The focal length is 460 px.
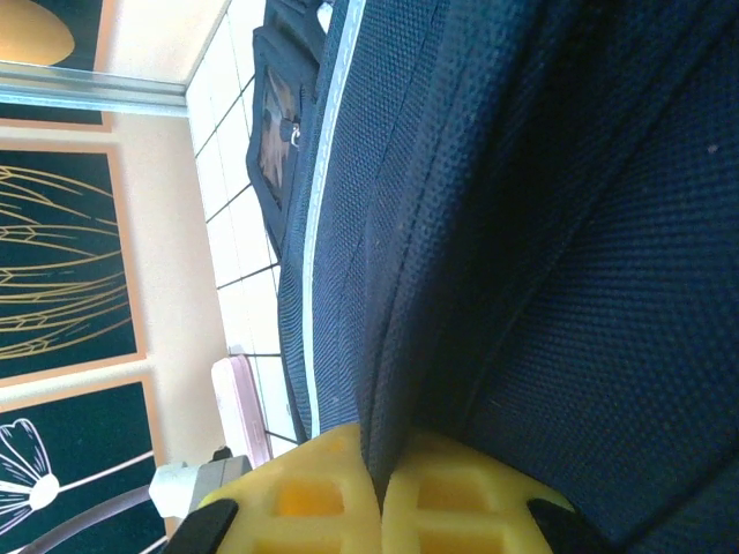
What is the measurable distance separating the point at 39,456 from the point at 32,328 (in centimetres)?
16.8

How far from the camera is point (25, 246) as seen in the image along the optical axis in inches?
24.20

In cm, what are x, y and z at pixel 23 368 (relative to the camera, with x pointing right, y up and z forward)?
(-45.6, -11.5, 59.5)

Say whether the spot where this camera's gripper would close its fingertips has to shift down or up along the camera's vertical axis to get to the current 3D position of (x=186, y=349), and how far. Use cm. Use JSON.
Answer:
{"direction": "down", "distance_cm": 7.0}

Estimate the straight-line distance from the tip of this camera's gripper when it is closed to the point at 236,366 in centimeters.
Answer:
54.0

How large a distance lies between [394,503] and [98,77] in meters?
0.795

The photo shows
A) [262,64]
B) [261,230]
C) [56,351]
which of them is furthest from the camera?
[56,351]

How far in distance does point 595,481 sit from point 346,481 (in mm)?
35

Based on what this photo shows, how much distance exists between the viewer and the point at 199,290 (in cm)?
72.6

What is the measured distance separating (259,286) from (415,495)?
49.9cm

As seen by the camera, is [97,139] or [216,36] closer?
[216,36]

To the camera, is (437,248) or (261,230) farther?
(261,230)

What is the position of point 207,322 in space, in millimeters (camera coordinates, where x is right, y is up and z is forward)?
(-257, -65, 724)

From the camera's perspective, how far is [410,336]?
6.5 cm

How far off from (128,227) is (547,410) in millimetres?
741

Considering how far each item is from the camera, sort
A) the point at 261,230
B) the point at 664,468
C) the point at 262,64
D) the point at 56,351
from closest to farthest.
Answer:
the point at 664,468 < the point at 262,64 < the point at 261,230 < the point at 56,351

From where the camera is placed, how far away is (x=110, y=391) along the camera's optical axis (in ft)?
2.111

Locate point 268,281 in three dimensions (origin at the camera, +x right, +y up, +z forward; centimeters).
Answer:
(-11.4, 0.1, 51.9)

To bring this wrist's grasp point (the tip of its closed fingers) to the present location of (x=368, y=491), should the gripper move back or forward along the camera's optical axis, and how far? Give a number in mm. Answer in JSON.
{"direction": "back", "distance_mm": 28}

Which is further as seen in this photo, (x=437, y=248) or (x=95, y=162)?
(x=95, y=162)

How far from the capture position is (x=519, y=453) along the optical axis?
0.070 metres

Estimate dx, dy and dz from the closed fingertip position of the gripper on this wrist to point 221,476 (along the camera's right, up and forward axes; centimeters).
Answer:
(-7.2, -5.7, 12.1)

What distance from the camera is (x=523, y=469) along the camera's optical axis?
0.229ft

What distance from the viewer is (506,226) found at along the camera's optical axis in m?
0.061

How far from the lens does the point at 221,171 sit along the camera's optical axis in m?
0.600

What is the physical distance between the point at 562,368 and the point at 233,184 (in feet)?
1.833

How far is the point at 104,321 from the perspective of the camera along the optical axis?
0.652 meters
